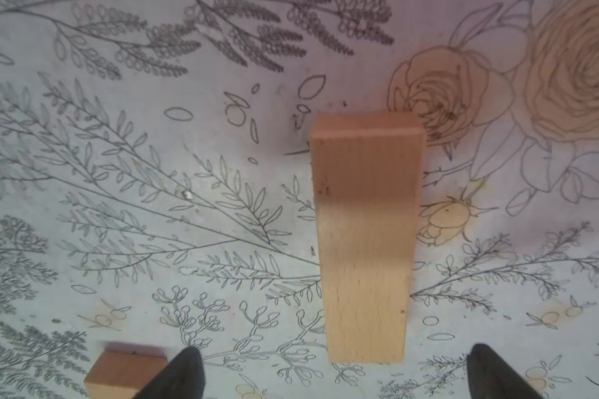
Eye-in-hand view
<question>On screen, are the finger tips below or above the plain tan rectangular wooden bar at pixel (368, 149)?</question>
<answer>In the image, the finger tips are below the plain tan rectangular wooden bar at pixel (368, 149).</answer>
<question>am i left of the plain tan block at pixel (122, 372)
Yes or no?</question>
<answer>no</answer>
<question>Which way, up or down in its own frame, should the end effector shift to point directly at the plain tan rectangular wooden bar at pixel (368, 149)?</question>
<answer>It's up in the gripper's frame.</answer>
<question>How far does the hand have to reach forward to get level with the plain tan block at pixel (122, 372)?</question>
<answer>Still 0.03 m.</answer>
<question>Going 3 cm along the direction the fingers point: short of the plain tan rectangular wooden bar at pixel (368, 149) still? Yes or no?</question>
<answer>no</answer>
